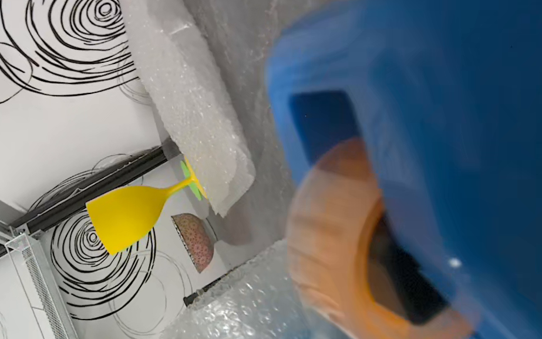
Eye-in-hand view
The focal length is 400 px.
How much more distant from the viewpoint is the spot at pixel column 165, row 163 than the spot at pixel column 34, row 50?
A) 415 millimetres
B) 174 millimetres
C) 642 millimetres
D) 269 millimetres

A

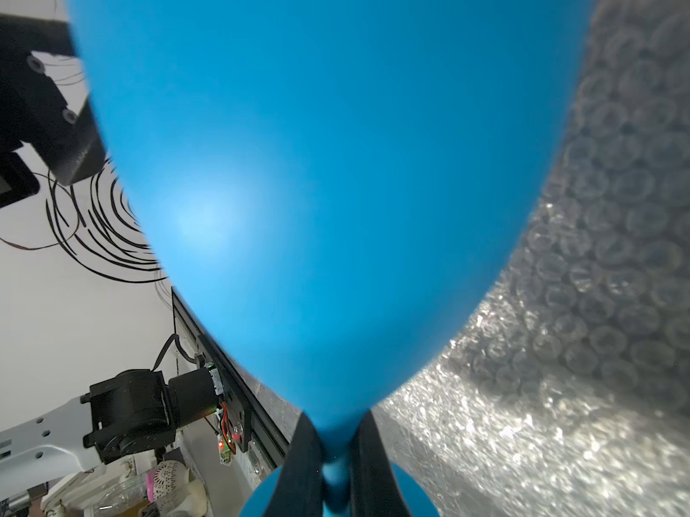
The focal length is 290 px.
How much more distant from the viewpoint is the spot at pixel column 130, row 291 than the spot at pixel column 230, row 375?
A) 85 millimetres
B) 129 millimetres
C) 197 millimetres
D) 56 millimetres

C

